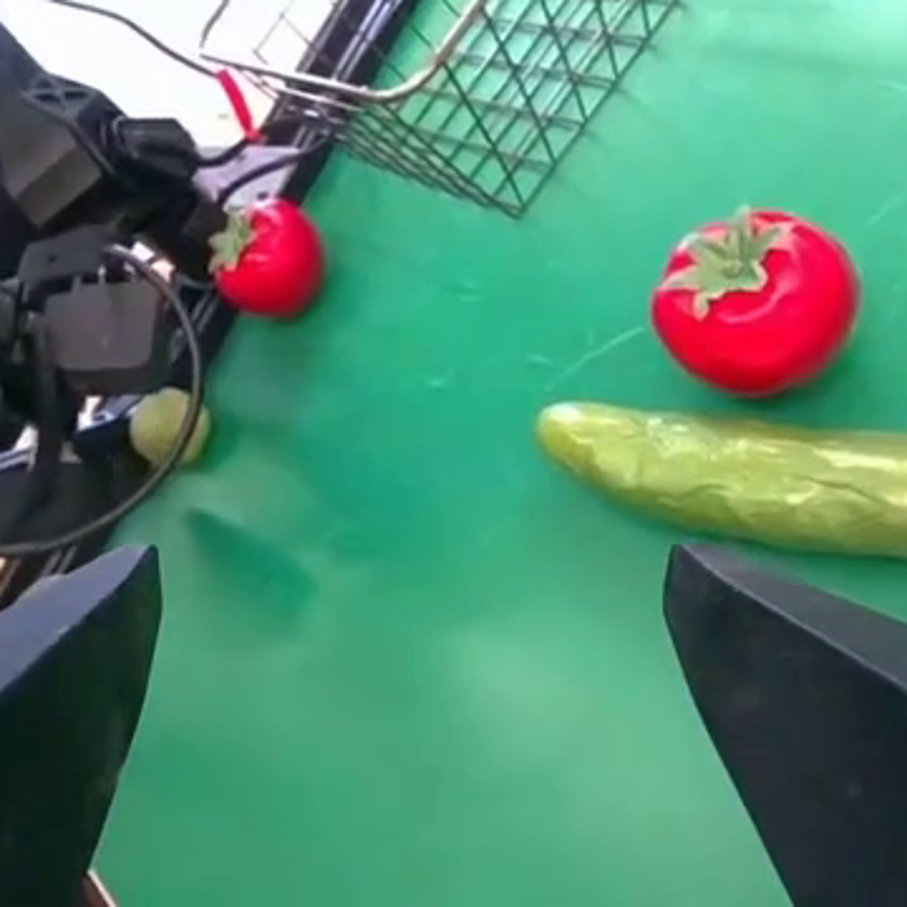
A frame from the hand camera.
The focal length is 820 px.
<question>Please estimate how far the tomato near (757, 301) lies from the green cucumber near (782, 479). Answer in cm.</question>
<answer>Around 6.3 centimetres</answer>
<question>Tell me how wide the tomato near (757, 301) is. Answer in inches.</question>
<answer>Around 2.6 inches</answer>
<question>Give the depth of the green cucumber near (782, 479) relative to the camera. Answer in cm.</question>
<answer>Around 27.8 centimetres</answer>
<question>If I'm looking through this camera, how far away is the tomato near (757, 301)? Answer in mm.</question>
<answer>Around 285 millimetres</answer>
